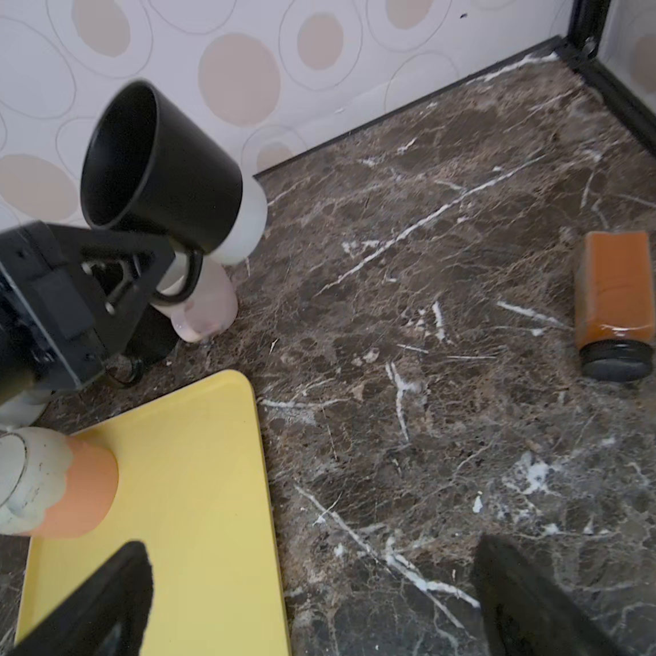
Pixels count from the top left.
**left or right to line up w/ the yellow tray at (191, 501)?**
I'm going with left.

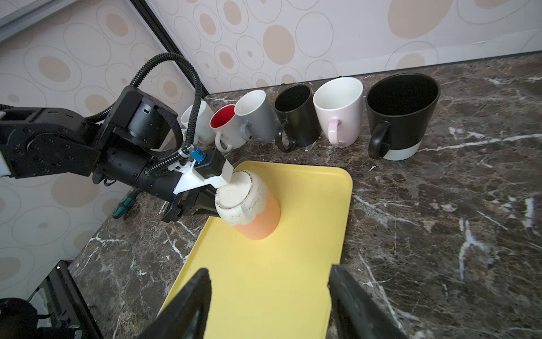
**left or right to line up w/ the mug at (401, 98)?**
I'm going with right.

